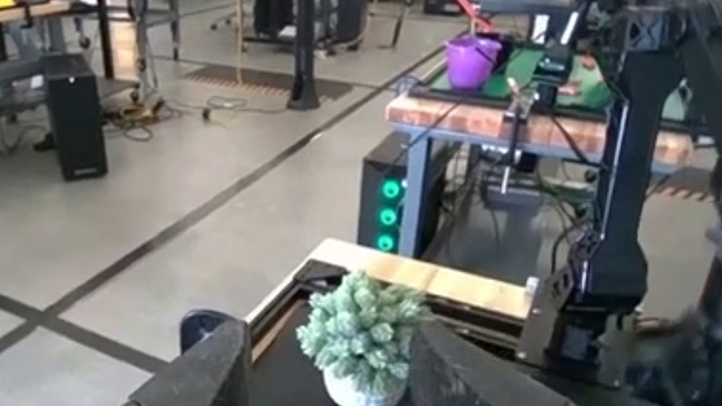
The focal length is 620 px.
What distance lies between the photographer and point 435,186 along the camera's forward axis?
2.30 meters

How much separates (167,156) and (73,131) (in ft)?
2.09

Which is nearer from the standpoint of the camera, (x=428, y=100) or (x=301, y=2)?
(x=428, y=100)

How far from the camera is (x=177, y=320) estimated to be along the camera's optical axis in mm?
2271

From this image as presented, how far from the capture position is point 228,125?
4.40m

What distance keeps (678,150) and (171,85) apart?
4384 mm

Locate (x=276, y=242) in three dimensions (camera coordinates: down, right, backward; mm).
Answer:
(187, -405, -2913)

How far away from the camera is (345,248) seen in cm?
102.4

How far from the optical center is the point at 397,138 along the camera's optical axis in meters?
2.58

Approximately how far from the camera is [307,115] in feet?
15.47

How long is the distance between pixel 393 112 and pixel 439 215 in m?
0.70

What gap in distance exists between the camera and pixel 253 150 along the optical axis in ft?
13.15

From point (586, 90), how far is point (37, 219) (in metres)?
2.50

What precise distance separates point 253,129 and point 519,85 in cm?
267.8

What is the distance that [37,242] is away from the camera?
270.9cm

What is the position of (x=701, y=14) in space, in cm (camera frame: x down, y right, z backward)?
(-15.9, 28.7, -58.0)

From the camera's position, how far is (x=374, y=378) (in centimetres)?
63.3

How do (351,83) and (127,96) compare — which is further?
(351,83)

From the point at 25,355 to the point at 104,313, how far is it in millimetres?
346

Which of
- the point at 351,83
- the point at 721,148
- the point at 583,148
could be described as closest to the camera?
the point at 721,148

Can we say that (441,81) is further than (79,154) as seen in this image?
No

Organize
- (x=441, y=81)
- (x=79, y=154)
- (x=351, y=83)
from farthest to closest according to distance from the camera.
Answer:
(x=351, y=83) > (x=79, y=154) > (x=441, y=81)

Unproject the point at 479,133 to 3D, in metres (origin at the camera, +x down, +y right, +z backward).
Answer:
(-0.195, 0.328, -1.835)
